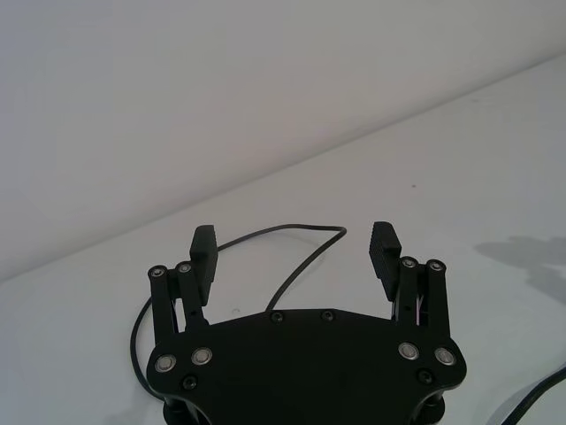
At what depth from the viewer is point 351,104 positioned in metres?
0.552

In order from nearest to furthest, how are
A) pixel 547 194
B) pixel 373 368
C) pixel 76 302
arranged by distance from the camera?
pixel 373 368, pixel 547 194, pixel 76 302

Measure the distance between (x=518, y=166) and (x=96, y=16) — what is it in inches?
19.69

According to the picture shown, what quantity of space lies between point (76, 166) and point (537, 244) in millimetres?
509

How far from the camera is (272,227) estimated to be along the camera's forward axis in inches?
16.66

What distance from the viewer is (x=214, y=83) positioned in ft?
1.464

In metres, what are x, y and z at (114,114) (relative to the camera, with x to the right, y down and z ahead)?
(-0.204, -0.123, 0.417)

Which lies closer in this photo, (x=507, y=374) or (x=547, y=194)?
(x=507, y=374)

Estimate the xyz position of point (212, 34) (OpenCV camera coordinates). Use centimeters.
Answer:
(-8.4, -21.7, 41.3)

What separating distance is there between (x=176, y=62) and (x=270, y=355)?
1.327 feet

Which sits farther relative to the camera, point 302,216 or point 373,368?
point 302,216

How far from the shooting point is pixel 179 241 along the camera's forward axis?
1.484ft

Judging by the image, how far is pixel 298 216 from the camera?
1.428ft

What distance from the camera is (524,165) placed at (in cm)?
41.0

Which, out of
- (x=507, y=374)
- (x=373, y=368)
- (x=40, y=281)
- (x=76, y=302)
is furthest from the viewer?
(x=40, y=281)

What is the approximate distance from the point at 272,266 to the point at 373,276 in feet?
0.346

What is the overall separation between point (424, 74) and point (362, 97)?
0.121 meters

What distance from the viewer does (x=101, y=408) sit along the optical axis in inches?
10.92

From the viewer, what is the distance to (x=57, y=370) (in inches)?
12.62

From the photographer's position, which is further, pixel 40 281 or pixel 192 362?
pixel 40 281

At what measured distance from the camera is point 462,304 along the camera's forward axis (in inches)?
10.92

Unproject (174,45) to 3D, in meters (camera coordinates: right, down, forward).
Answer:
(-0.127, -0.199, 0.403)

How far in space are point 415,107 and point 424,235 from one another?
1.123 ft
